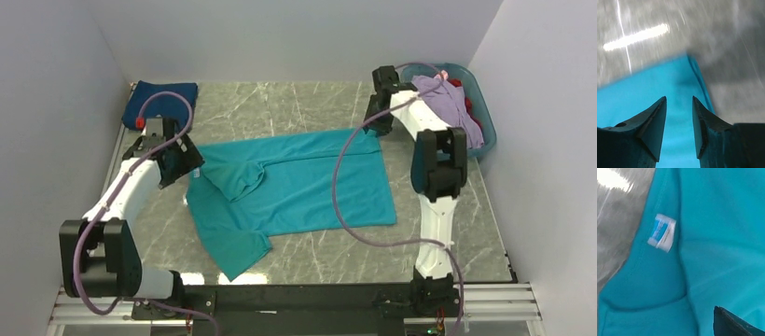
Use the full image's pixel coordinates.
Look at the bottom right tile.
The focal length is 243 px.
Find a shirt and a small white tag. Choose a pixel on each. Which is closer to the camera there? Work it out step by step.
Shirt: pixel (757, 255), depth ≈ 24.7 cm
Small white tag: pixel (662, 233), depth ≈ 22.3 cm
Depths: 22.3 < 24.7
Answer: small white tag
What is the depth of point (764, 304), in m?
0.26
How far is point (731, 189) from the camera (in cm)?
22.4
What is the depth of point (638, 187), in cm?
20.7
